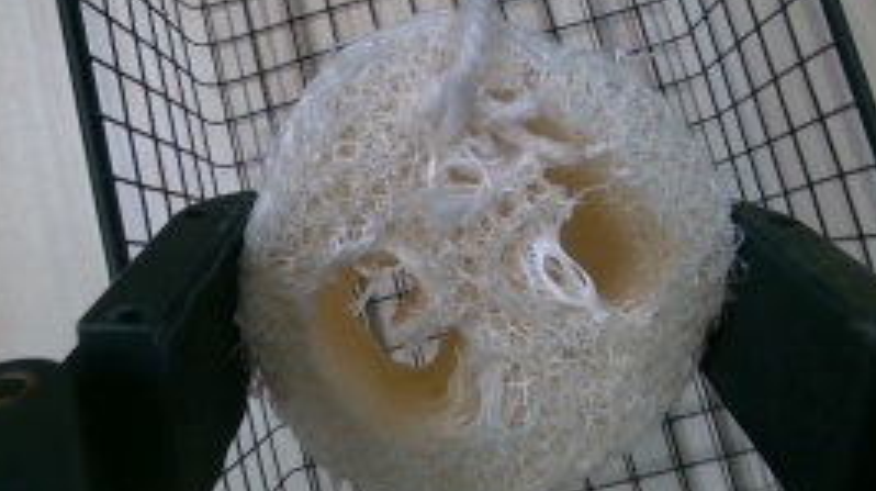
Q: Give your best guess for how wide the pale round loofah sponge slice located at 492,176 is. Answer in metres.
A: It's about 0.049 m across.
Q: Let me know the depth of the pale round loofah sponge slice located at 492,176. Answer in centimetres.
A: Somewhere near 7.2 cm.
